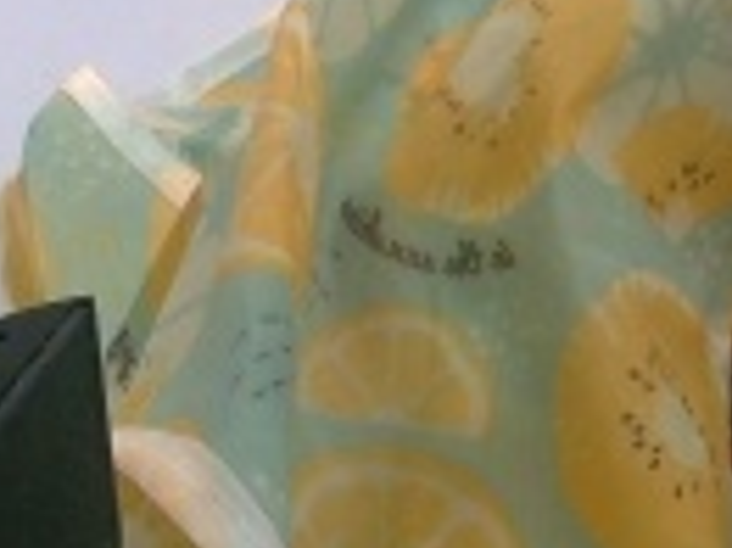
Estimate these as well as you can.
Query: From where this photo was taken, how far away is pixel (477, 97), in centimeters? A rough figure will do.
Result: 18 centimeters, roughly.
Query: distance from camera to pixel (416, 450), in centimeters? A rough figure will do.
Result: 18 centimeters.
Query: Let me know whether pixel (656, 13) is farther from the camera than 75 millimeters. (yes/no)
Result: yes
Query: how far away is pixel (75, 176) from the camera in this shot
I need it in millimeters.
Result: 202 millimeters, roughly.
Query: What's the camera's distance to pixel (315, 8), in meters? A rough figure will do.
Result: Maybe 0.18 meters.
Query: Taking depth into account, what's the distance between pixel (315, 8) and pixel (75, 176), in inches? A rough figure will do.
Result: roughly 2 inches
